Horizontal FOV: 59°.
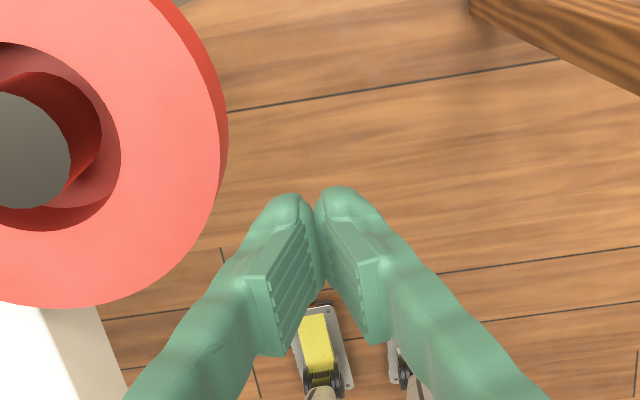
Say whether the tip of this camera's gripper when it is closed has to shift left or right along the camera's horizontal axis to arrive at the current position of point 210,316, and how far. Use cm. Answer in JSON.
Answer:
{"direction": "left", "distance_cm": 2.4}

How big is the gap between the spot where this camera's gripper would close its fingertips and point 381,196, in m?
0.883

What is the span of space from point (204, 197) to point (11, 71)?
0.073 metres

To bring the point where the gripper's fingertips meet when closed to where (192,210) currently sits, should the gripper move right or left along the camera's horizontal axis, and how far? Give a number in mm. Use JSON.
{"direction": "left", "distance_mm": 40}

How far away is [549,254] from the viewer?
3.623ft

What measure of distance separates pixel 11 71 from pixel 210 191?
0.074 metres

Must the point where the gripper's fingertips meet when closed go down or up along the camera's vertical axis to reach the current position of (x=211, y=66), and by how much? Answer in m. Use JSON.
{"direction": "up", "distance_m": 0.052}

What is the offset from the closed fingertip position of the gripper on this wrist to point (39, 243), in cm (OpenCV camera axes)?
(-9.2, 0.3, 0.8)

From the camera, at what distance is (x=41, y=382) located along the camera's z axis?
232mm

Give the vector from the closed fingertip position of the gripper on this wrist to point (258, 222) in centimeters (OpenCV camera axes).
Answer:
(-1.7, -0.4, -1.7)

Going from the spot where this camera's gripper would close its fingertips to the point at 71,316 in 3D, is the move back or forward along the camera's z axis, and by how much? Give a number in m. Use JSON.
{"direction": "forward", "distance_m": 0.064}

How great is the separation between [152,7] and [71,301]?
0.341ft

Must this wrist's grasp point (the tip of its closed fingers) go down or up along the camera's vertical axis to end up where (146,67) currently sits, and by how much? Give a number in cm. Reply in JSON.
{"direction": "up", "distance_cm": 4.9}

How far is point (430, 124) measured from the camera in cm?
99.5

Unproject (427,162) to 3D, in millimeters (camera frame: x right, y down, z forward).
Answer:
(195, -68, 1024)

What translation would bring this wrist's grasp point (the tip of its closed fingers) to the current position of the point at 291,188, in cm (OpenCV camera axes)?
(-5.3, -3.2, 86.9)

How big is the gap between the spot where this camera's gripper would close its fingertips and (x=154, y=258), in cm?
5.6

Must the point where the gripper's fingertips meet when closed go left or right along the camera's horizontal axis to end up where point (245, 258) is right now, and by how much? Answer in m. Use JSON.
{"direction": "left", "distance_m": 0.019}

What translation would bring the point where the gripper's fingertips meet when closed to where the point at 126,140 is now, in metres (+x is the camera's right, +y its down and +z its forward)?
(-0.058, -0.029, -0.007)

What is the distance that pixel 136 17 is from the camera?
0.155 meters
